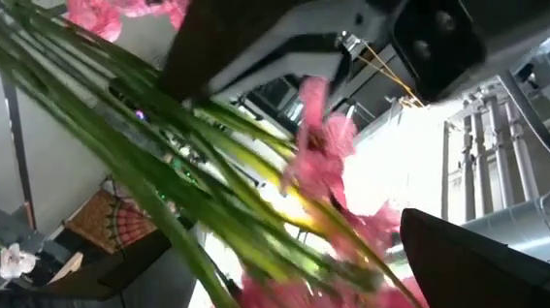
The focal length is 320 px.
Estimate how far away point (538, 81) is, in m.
2.156
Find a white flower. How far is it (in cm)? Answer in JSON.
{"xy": [16, 261], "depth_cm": 24.7}
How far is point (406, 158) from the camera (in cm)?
355.5
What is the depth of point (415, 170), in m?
3.273
